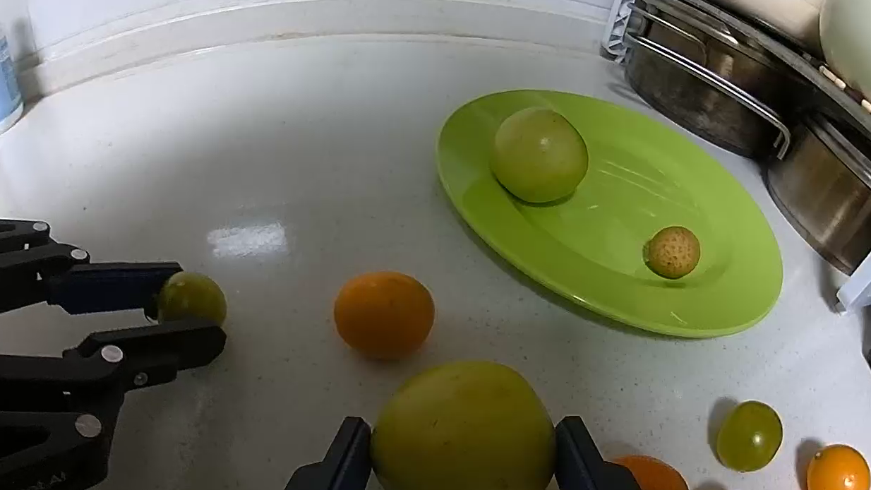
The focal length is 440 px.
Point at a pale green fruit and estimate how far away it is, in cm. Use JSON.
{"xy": [539, 153], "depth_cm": 19.6}
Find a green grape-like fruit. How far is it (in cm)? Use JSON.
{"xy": [749, 435], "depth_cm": 13.7}
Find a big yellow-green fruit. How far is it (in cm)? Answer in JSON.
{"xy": [464, 445], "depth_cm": 10.0}
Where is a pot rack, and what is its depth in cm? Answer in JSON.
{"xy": [760, 56], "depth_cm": 26.0}
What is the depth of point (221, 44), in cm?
35.0
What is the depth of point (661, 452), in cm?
15.3
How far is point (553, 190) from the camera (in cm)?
20.6
